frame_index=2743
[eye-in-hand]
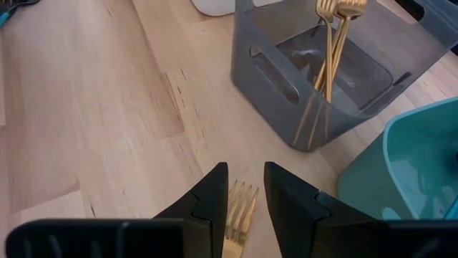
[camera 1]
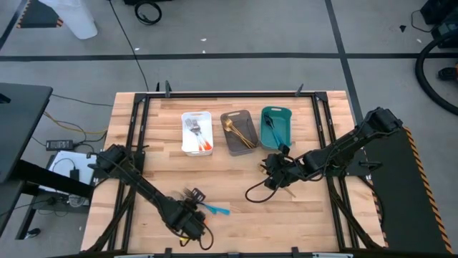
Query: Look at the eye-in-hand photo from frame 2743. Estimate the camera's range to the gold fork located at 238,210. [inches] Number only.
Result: 7.4
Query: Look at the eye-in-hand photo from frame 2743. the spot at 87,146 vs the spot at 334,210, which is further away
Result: spot at 87,146
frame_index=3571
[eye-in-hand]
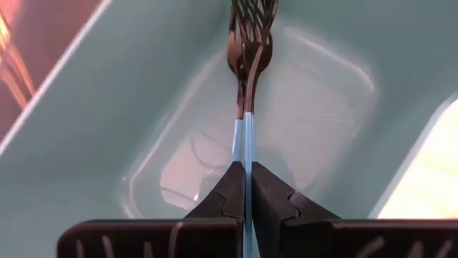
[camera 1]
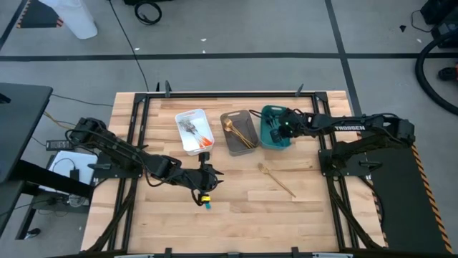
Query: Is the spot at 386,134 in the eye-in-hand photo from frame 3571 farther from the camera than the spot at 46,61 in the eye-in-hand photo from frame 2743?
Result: no
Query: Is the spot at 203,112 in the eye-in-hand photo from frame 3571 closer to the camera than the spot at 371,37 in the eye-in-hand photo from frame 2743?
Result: yes
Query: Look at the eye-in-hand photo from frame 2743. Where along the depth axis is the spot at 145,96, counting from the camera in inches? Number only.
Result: 9.0
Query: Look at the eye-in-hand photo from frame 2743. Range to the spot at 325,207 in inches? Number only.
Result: 2.5
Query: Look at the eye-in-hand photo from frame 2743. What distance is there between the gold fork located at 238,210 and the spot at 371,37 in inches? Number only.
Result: 11.1
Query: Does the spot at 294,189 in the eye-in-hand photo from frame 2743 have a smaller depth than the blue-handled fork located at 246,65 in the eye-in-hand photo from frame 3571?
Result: yes
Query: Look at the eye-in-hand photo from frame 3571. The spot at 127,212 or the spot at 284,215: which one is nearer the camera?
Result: spot at 284,215
